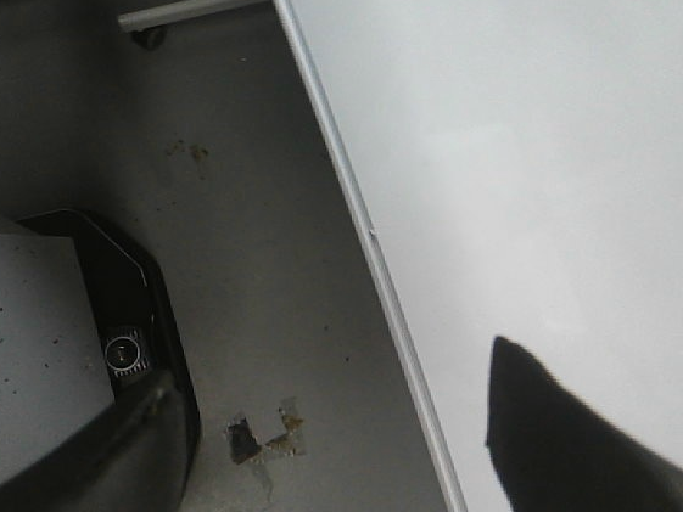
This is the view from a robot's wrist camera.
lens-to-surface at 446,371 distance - 0.415 m.
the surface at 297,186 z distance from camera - 1.101 m.
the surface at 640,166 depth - 0.305 m.
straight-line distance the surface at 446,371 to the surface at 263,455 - 0.677 m.
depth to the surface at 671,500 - 0.068 m.
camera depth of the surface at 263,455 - 1.008 m.
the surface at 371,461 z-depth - 1.027 m.
